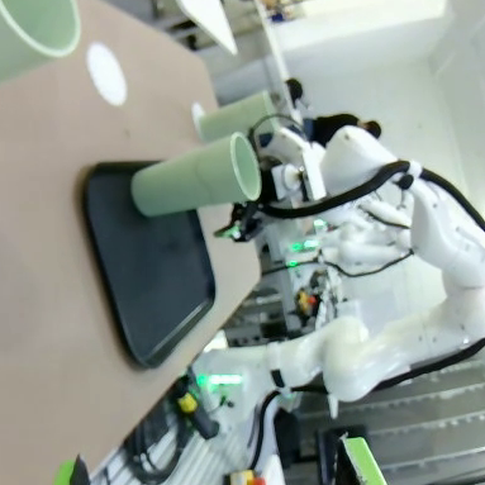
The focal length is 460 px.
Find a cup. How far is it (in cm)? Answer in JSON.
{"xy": [219, 174], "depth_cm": 55.2}
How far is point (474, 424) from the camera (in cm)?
369.0
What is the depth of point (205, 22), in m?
1.171
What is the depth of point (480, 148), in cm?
350.4
